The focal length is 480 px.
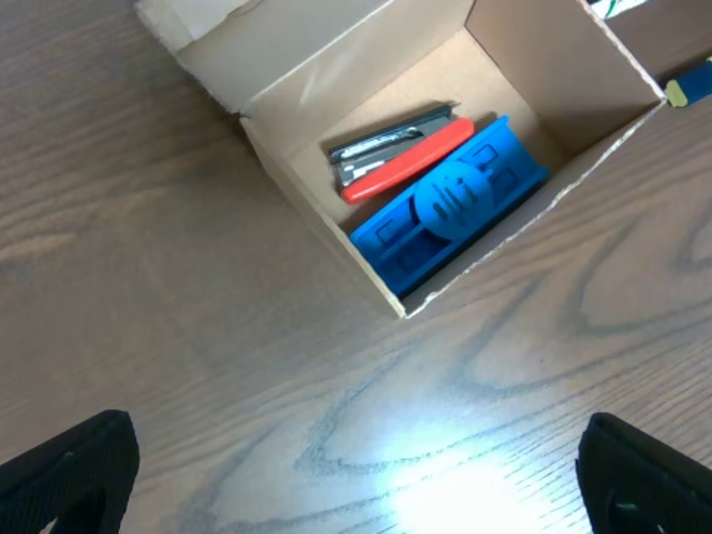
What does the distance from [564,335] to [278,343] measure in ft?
0.673

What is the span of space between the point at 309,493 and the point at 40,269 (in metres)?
0.244

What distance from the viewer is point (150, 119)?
0.349m

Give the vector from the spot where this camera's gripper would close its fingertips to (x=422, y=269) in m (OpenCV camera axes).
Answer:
(0.045, -0.033, 0.227)

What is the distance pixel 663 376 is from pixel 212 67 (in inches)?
14.30

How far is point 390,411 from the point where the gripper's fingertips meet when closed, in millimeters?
251

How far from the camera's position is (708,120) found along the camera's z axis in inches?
14.53

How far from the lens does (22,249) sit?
33.5 cm

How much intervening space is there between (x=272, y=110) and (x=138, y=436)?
0.235 m

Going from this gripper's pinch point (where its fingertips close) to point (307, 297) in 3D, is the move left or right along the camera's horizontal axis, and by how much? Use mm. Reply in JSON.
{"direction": "left", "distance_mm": 33}

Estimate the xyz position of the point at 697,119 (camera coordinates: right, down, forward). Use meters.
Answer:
(0.263, -0.114, 0.369)

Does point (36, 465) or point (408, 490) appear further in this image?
point (408, 490)

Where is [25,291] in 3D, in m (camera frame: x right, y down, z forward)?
(-0.231, 0.017, 0.333)

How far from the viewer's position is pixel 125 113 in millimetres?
348

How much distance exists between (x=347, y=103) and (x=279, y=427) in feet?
0.755

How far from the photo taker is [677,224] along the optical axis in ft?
1.180

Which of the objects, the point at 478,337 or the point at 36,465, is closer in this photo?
the point at 36,465

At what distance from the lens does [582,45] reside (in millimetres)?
279

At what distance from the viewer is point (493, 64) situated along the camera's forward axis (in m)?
0.364

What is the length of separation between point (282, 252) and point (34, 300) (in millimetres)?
175

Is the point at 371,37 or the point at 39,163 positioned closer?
the point at 371,37

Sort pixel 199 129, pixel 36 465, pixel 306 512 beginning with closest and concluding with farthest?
pixel 36 465 → pixel 306 512 → pixel 199 129

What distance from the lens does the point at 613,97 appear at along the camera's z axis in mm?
285

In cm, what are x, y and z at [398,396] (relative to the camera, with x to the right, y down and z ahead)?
(3.0, 9.1, 33.7)

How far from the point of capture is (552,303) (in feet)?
1.145

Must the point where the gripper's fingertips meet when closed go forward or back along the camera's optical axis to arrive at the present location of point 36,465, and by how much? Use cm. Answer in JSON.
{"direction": "back", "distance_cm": 2.6}

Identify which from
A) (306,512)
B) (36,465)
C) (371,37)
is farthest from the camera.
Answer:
(306,512)
